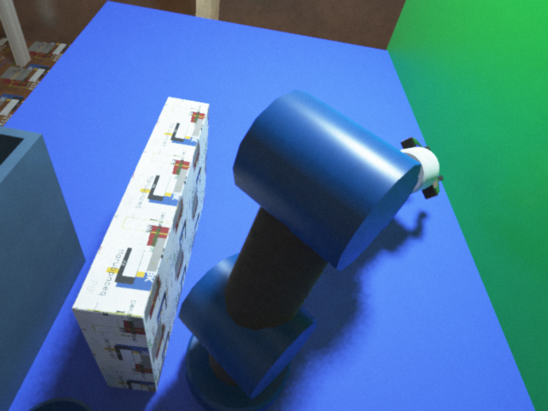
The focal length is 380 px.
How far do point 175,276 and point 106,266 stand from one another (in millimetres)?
123

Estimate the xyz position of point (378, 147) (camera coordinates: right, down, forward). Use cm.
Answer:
(6.8, -3.8, 24.8)

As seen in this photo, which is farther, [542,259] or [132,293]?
[542,259]

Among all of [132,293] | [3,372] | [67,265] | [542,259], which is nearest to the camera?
[132,293]

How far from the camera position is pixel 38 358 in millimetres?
435

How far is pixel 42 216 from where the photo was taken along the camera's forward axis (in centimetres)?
39.4

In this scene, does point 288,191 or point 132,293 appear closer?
point 288,191

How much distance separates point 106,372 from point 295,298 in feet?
0.751

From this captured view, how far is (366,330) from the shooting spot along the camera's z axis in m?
0.529

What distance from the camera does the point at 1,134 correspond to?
0.358 metres

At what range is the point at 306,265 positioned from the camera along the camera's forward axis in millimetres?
290

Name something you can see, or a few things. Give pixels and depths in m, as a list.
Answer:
- box [147, 252]: 0.335 m

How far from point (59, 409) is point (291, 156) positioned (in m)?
0.323

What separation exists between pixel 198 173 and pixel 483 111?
1.698ft

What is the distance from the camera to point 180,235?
42.5cm

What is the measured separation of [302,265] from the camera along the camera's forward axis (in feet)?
0.953

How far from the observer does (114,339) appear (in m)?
0.330

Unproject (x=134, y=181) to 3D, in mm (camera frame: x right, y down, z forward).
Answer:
(-143, -25, 389)
